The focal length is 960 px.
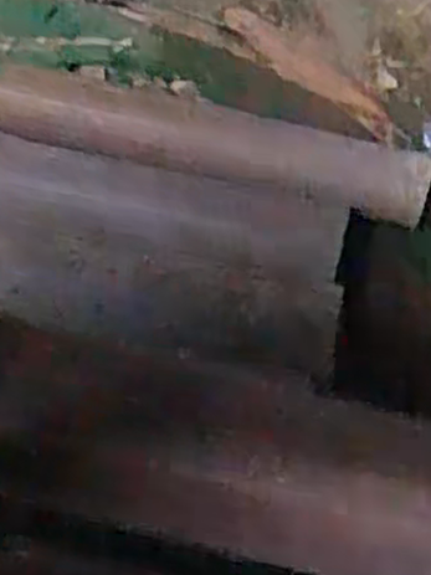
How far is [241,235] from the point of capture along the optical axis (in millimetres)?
830

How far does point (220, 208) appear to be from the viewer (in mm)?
830

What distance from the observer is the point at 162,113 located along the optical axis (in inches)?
33.17

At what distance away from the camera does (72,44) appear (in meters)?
0.910

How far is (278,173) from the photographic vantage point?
0.827 metres

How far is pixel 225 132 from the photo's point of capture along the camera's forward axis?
0.834m

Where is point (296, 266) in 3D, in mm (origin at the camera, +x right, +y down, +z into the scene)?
(70, -19, 825)

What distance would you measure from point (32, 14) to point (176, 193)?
0.796ft

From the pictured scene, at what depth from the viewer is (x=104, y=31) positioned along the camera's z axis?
0.907 meters

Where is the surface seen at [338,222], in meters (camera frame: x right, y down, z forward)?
(0.106, -0.056, 0.813)

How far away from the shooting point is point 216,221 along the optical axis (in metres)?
0.832

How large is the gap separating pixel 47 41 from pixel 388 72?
1.093 feet

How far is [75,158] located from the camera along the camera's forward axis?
85.4 cm

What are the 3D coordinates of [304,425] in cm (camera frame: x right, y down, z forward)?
(3.1, 4.8, 33.5)
